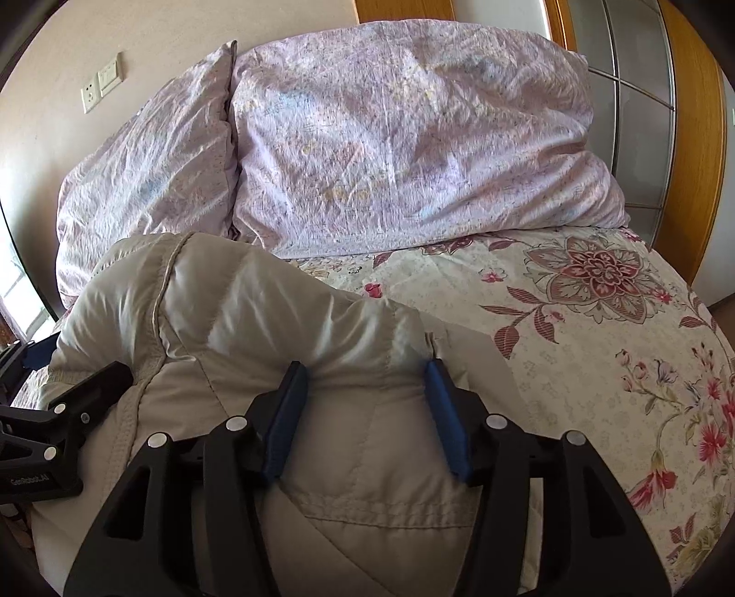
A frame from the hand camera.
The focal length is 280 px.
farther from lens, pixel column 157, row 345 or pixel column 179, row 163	Pixel column 179, row 163.
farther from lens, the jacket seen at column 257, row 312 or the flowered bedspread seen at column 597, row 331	The flowered bedspread.
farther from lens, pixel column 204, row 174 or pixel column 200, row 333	Pixel column 204, row 174.
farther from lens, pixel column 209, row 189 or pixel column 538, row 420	Pixel column 209, row 189.
